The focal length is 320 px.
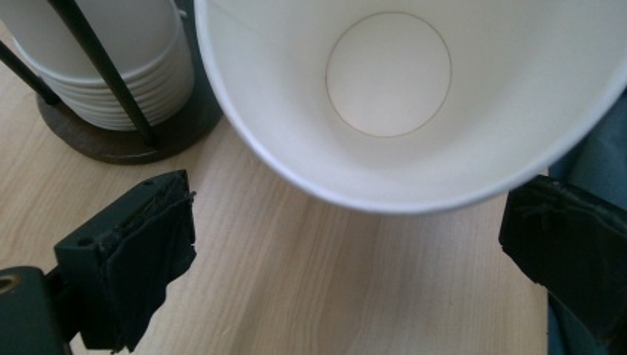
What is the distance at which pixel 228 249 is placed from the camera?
7.24 inches

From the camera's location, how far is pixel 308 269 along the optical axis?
0.610ft

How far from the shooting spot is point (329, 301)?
0.596 ft

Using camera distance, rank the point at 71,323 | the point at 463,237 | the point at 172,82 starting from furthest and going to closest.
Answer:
the point at 463,237 → the point at 172,82 → the point at 71,323

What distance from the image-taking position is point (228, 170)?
20.1 centimetres

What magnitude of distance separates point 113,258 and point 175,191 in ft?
0.079

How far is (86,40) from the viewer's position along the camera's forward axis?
0.368ft

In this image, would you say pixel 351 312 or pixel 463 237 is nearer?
pixel 351 312

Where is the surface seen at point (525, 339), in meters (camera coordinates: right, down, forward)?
(0.127, 0.097, 0.190)

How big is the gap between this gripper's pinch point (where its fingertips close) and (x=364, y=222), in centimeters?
9.4

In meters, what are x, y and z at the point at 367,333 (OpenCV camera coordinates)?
(0.030, 0.087, 0.178)

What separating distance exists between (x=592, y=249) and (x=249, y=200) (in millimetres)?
164

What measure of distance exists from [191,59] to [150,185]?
5.84 inches

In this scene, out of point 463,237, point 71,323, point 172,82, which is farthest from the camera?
point 463,237

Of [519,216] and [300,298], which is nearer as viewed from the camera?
[519,216]

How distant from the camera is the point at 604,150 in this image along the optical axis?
0.230 metres

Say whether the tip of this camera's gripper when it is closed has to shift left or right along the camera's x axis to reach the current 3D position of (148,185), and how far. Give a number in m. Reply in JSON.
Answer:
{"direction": "left", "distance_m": 0.050}

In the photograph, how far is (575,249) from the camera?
2.49 inches

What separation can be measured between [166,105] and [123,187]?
0.054 metres

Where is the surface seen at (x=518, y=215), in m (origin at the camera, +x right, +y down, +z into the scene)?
(0.048, 0.009, 0.076)

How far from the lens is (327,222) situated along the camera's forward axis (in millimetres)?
198

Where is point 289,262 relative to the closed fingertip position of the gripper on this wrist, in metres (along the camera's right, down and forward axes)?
(-0.024, 0.042, 0.073)

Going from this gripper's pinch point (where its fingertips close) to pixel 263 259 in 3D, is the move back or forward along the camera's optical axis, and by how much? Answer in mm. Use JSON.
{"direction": "forward", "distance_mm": 71}

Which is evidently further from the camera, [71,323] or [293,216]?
[293,216]

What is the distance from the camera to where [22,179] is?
181 millimetres

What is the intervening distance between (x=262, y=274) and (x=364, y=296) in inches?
2.37

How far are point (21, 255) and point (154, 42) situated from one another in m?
0.132
